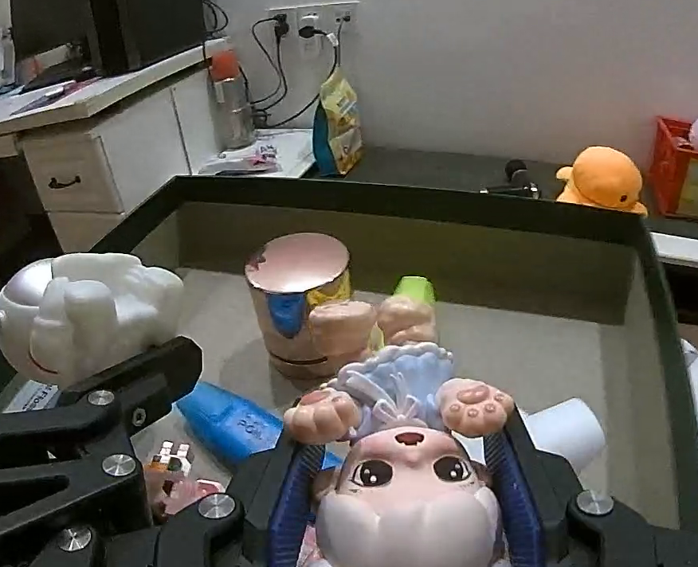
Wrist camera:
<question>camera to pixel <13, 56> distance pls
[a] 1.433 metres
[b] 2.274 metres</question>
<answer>[a] 1.433 metres</answer>
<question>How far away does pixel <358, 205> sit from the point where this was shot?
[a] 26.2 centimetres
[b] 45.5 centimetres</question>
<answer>[a] 26.2 centimetres</answer>
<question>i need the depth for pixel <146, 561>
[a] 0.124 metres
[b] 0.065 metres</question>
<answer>[b] 0.065 metres</answer>
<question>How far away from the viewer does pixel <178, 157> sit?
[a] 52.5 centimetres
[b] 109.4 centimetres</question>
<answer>[b] 109.4 centimetres</answer>
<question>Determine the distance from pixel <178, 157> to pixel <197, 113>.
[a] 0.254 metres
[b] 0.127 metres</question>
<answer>[b] 0.127 metres</answer>
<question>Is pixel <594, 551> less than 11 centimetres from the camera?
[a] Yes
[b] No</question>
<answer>[a] Yes</answer>
